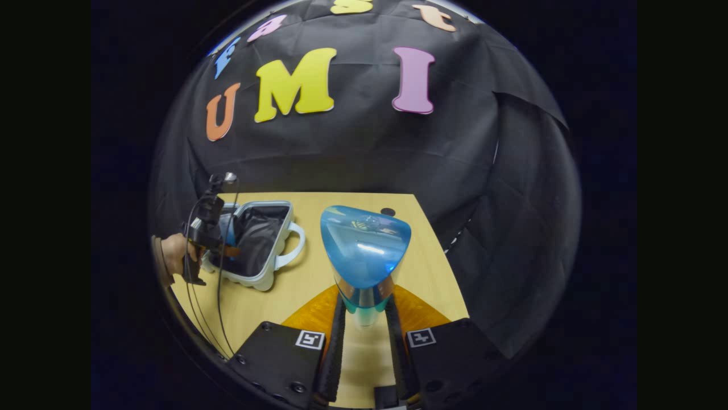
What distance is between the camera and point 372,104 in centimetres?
57.8

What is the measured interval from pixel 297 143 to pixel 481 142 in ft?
2.716

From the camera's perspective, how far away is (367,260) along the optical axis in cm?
7.1

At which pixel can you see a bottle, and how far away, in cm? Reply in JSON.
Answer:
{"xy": [364, 250], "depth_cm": 7.2}

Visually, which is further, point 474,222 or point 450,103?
point 474,222

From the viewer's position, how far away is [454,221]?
981mm

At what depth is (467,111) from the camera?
592 mm

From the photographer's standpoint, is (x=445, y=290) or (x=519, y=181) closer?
(x=445, y=290)

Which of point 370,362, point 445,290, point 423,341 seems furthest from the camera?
point 445,290

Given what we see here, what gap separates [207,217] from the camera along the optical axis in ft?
0.979

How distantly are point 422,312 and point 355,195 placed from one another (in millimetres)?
758

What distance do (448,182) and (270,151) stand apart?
825 mm

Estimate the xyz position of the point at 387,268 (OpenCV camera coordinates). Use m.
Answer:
(0.009, 0.020, 0.070)

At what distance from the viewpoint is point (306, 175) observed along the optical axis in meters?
0.766

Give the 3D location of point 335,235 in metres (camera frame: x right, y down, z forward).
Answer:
(-0.012, 0.006, 0.077)

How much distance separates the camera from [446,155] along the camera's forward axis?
2.375 ft

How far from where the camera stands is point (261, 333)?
0.205 feet

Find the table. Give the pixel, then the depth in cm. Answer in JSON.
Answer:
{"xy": [307, 285], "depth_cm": 45.2}

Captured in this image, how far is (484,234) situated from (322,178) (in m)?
0.899
